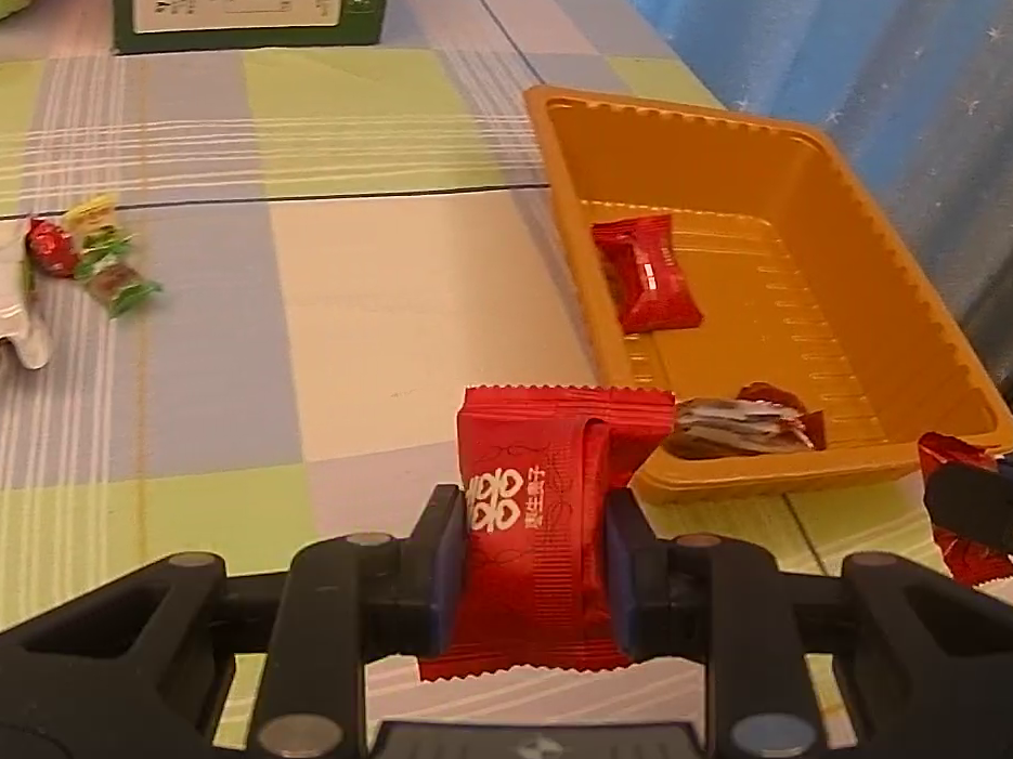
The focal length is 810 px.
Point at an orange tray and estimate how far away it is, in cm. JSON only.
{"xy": [884, 263], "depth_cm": 44.7}
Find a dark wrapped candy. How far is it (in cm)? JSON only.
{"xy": [731, 431], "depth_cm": 31.3}
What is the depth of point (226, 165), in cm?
45.0
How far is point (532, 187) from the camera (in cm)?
50.7
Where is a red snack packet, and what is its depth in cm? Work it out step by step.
Location: (532, 489)
Opposite edges: (526, 666), (571, 386)
Size in pixels = sqrt((571 - 526)**2 + (666 - 386)**2) = 284 px
Physical size ~ 5.1 cm
Depth = focal length * physical size / size in pixels = 810 * 5.1 / 284 = 14.5 cm
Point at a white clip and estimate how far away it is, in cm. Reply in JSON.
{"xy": [1, 304], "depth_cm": 31.4}
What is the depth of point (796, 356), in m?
0.46
